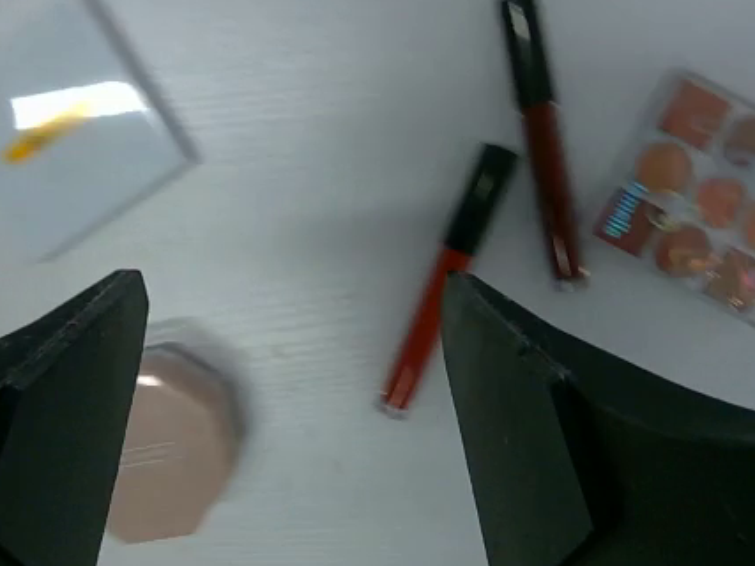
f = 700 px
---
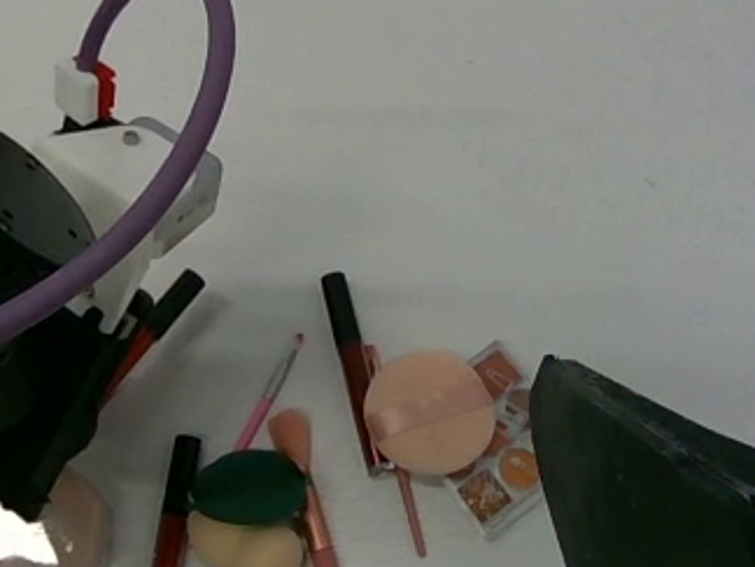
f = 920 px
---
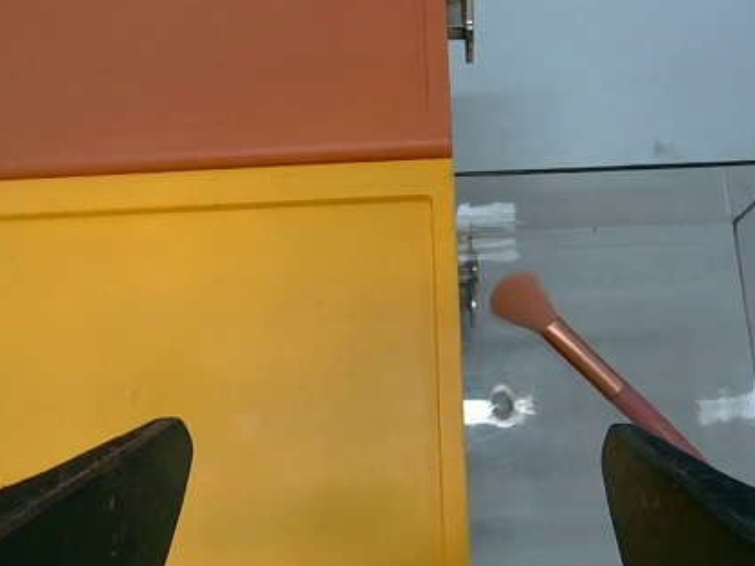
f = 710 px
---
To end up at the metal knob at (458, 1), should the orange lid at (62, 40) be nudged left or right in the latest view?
right
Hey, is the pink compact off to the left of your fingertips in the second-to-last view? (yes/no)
no
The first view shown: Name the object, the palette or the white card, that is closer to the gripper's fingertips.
the white card
